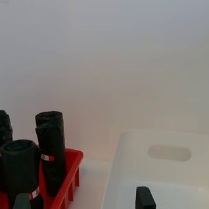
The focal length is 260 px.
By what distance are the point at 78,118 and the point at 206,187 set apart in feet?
0.975

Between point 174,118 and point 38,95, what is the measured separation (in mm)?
304

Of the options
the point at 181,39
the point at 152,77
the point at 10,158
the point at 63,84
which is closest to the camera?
the point at 10,158

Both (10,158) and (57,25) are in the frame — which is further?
(57,25)

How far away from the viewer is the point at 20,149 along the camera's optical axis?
327 millimetres

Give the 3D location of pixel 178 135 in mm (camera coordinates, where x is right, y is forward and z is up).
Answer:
(138, 500, -58)

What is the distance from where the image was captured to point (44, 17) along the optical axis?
535 millimetres

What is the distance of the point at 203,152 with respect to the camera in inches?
19.53

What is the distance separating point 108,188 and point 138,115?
0.239 m

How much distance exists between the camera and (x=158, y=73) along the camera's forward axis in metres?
0.529

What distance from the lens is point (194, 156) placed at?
50.3cm

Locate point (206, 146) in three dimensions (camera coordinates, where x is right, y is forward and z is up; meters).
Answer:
(0.185, 0.492, -0.077)

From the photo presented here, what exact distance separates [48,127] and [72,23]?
0.758ft

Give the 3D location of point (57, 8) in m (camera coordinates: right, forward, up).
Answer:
(-0.096, 0.524, 0.193)

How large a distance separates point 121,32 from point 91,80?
115 mm

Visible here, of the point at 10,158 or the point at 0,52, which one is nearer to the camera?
the point at 10,158

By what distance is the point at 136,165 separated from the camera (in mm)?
525

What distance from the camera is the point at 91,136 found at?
1.985 ft

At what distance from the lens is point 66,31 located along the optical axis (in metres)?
0.535

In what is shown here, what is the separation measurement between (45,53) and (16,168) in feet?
1.002

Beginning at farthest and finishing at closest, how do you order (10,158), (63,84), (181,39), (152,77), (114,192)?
(63,84) → (152,77) → (181,39) → (114,192) → (10,158)

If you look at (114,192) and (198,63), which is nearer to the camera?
(114,192)

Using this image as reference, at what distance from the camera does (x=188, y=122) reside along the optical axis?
1.807 feet
